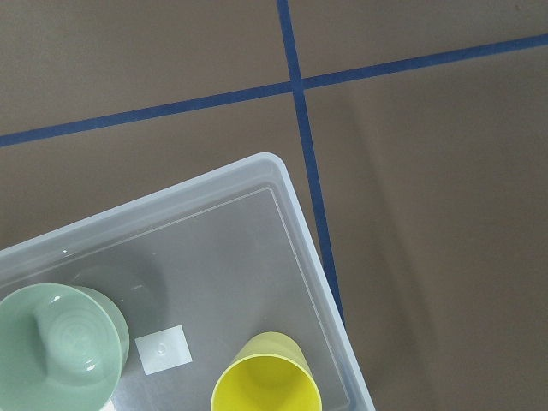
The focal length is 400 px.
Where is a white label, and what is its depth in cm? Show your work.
Position in the image: (163, 349)
Edges: (139, 357), (186, 343)
Apparent size = sqrt((186 - 139)**2 + (357 - 343)**2) = 49 px
Actual size ~ 4.5 cm
Distance = focal length * actual size / apparent size = 400 * 4.5 / 49 = 36.7 cm
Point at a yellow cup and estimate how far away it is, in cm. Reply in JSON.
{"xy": [267, 377], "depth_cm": 35.1}
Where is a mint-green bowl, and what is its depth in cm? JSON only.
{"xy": [61, 342], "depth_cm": 36.1}
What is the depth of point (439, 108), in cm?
35.4
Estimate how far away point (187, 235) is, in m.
0.36
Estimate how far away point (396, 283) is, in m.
0.36
